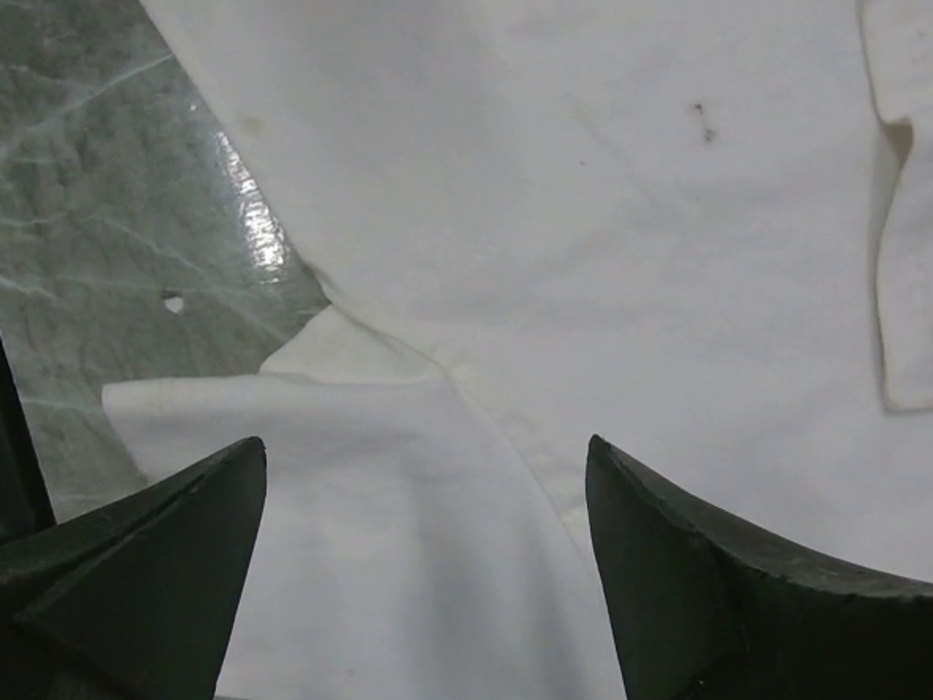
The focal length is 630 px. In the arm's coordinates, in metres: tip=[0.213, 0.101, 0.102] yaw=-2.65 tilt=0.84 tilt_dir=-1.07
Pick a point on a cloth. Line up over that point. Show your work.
Cloth: pixel (578, 218)
Spot straight below the gripper: (438, 415)
Error right in the image ≈ 0.053 m
Error up in the image ≈ 0.076 m
Image right, in the arm's axes = (cos(yaw), sin(yaw)) = (cos(-2.65), sin(-2.65)) = (-0.882, -0.472)
Image up, in the arm's axes = (-sin(yaw), cos(yaw)) = (0.472, -0.882)
Move = error right × image right + error up × image up = 0.053 × (-0.882, -0.472) + 0.076 × (0.472, -0.882) = (-0.011, -0.092) m
Goal = tip + move = (0.213, 0.101) + (-0.011, -0.092) = (0.202, 0.009) m
Length of the move = √((-0.011)² + (-0.092)²) = 0.093 m
Already lined up (within 0.02 m)? 0.093 ≥ 0.02, so no
